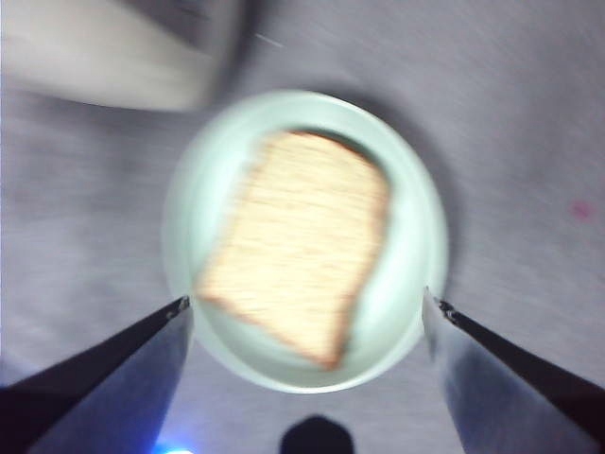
<question>how far do the fingers have to go forward to get to the plate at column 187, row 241
No need to be exact.</question>
<answer>About 7 inches.</answer>
<question>What's the left-right separation from the fingertips to the plate? No need to be exact.</question>
<answer>Left by 4 inches.</answer>
<question>Along the direction of approach, how far does the bread lie ahead of the tips? No need to be exact.</question>
<answer>About 6 inches.</answer>
<question>Which side would I find the bread on relative to my fingers, left or right?</question>
<answer>Left.</answer>
